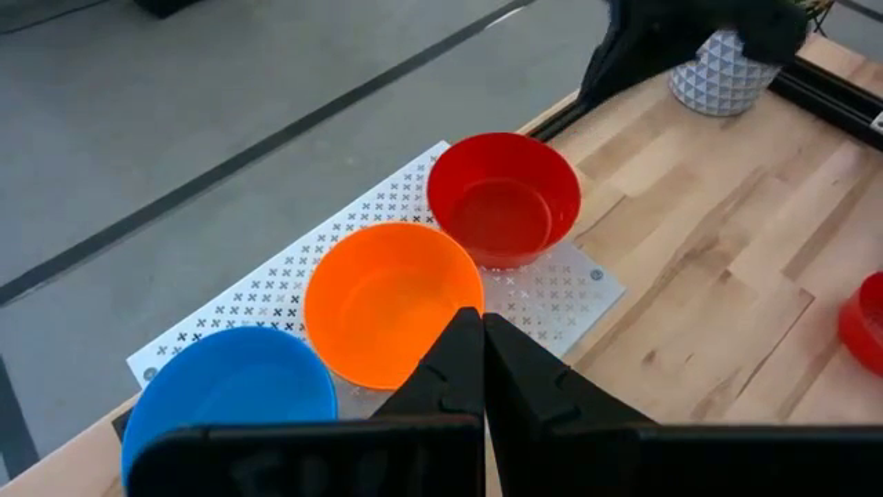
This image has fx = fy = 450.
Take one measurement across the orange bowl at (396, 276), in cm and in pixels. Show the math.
True span ≈ 11.9 cm
Opposite edges: (321, 357), (452, 239)
Span in the image = sqrt((452 - 321)^2 + (357 - 239)^2) = 176 px
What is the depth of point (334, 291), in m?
0.32
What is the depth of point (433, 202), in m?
0.35
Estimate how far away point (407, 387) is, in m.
0.07
